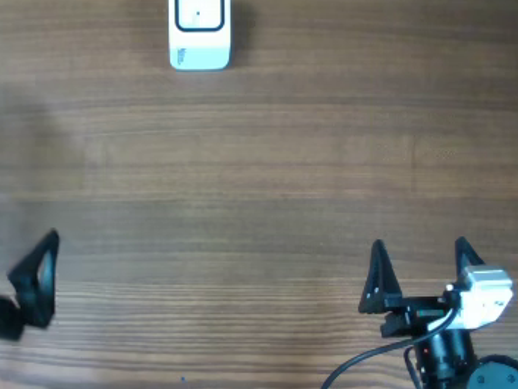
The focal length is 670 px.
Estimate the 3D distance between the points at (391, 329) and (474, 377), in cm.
12.4
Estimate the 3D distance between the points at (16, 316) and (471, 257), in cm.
48.5
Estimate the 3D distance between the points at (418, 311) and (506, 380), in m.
0.11
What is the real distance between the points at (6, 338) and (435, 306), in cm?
42.2
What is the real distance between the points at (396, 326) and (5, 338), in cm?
39.2
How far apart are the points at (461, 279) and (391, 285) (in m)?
0.12
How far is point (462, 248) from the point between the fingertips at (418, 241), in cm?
4.9
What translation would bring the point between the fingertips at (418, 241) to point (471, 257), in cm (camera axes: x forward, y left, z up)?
-1.6, -5.2, -1.7
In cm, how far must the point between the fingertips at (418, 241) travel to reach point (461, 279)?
6.6
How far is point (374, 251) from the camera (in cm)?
73.5
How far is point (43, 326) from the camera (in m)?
0.59
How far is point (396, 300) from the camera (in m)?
0.68
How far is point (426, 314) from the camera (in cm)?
68.2
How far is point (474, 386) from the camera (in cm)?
58.8
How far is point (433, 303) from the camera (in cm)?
68.0
